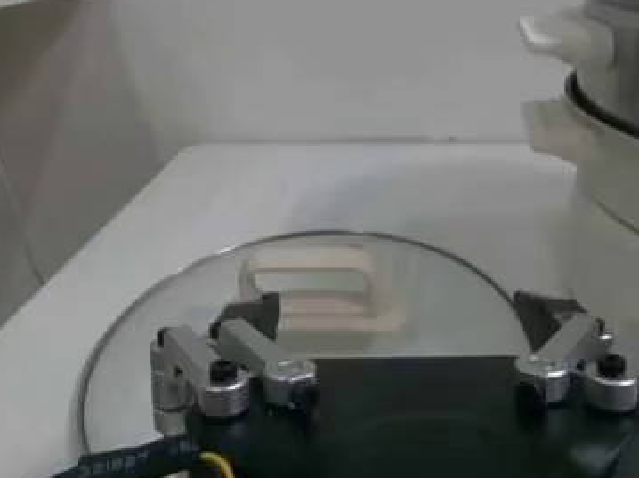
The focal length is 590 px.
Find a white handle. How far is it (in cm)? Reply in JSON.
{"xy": [566, 36], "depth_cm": 33.2}
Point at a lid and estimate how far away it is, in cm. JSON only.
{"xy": [385, 297], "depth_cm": 37.0}
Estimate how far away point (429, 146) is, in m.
0.706
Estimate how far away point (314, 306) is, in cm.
37.3
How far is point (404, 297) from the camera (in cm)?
43.2
